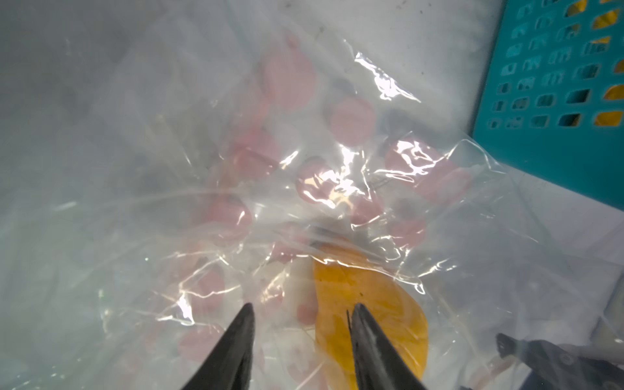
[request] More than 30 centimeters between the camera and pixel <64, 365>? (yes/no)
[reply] no
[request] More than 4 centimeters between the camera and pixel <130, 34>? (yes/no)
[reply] yes
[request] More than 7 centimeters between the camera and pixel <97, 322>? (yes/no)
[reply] yes
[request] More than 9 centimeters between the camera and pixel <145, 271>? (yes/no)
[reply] yes
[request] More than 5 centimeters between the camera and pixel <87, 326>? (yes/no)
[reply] yes
